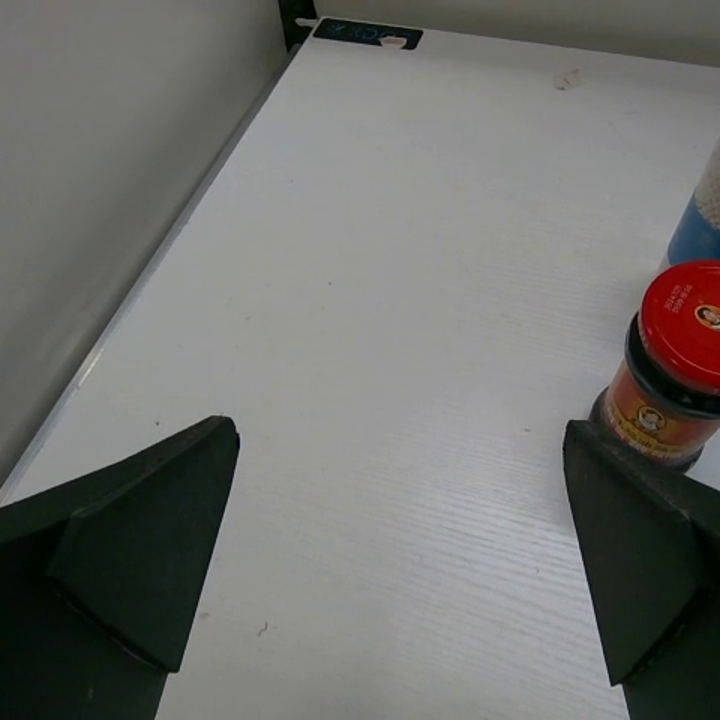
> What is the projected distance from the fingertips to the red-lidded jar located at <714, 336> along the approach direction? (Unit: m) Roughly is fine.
0.08 metres
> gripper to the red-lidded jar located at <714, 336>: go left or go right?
right
